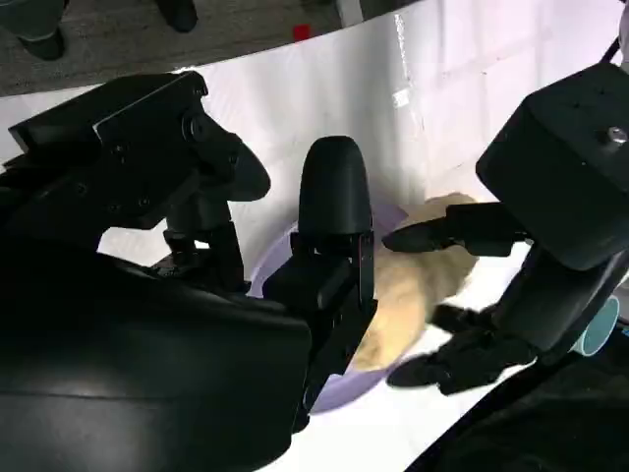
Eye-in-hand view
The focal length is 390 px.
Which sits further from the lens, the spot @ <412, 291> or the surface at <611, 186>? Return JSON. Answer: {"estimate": "spot @ <412, 291>"}
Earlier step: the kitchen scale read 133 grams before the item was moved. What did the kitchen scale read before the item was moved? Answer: 133 grams
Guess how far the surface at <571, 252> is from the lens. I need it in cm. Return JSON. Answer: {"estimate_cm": 14.5}
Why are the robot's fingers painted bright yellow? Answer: They aren't yellow; they're black.
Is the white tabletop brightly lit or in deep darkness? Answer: Brightly lit
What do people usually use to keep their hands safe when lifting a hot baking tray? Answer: Oven mitts
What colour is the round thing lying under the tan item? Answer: The round thing under the tan item is light purple.
